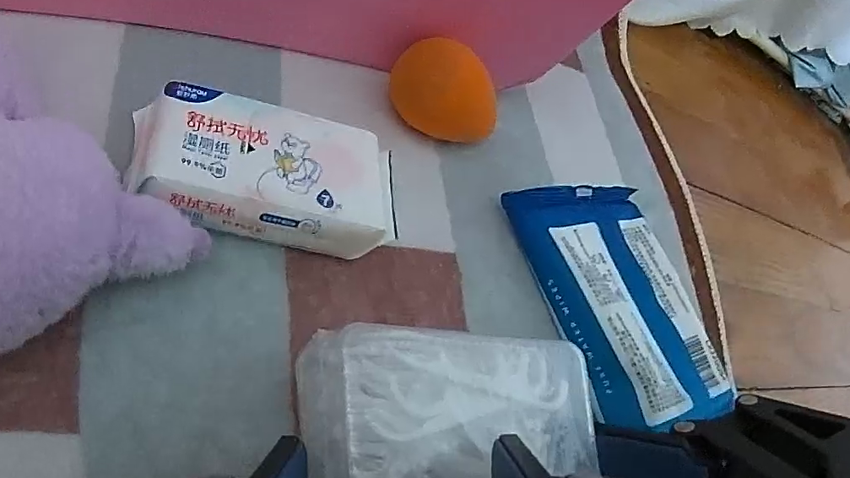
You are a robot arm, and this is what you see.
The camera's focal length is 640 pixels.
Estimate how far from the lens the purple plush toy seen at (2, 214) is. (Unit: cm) around 12.9 cm
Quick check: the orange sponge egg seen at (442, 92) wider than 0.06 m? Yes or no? no
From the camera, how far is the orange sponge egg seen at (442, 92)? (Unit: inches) around 9.2 in
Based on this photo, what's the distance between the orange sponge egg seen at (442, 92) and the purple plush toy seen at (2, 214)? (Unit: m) around 0.164 m
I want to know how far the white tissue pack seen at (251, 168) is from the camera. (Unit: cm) around 18.6 cm
